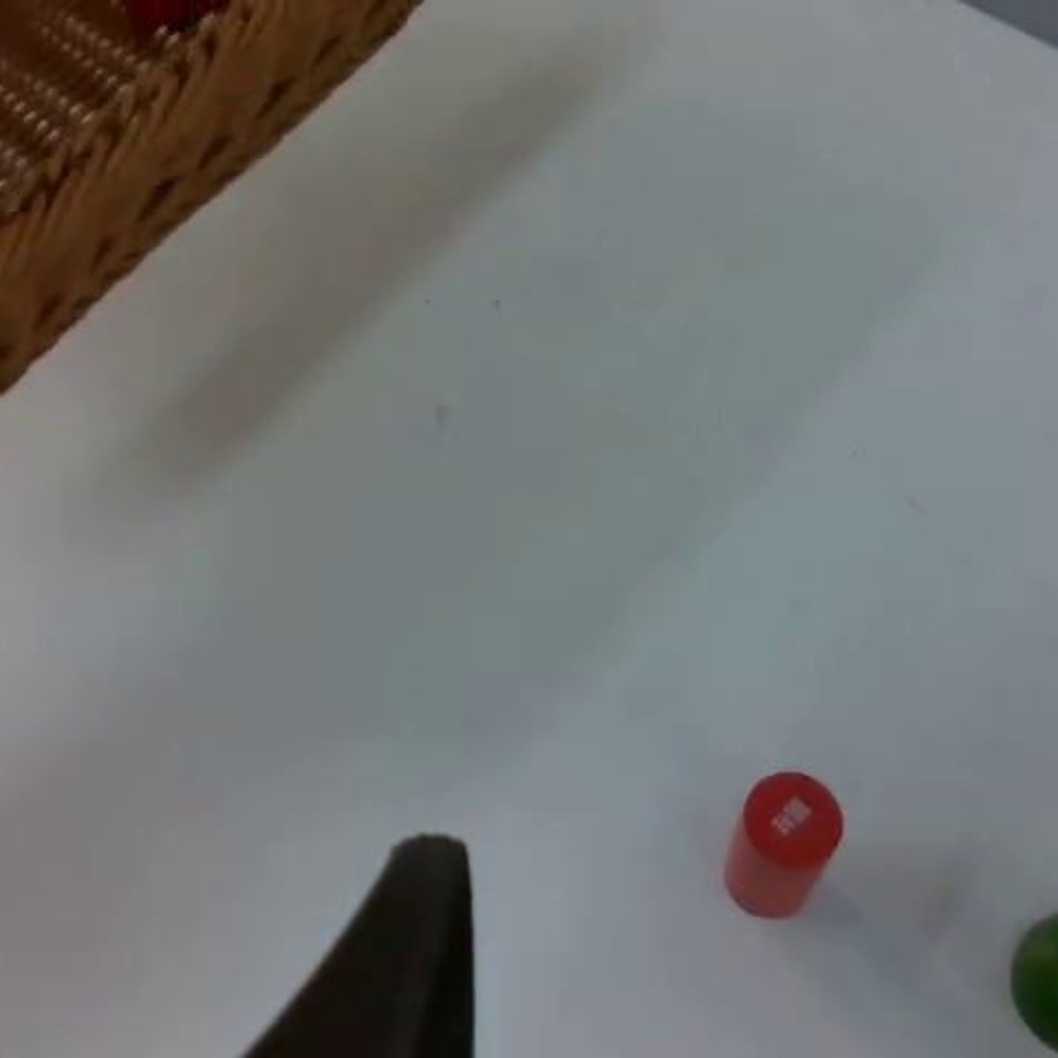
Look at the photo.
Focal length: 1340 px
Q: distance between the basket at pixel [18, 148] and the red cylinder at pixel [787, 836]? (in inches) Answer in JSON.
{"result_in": 13.1}
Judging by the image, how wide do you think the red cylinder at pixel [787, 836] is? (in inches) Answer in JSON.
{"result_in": 1.1}
